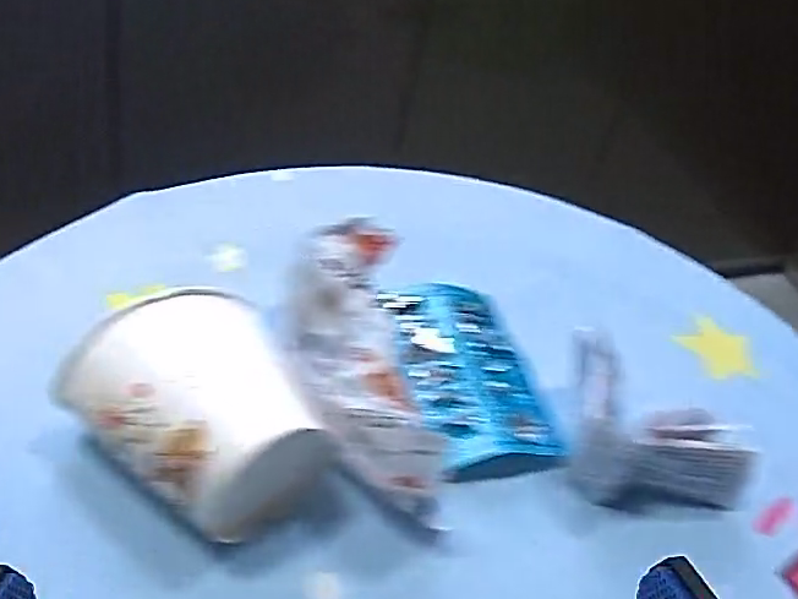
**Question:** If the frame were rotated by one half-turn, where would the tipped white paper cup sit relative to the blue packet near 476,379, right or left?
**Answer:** Right

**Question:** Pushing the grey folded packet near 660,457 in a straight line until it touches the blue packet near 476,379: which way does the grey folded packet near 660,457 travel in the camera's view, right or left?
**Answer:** Left

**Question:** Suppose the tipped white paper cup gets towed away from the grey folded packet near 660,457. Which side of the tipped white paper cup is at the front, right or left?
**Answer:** Left

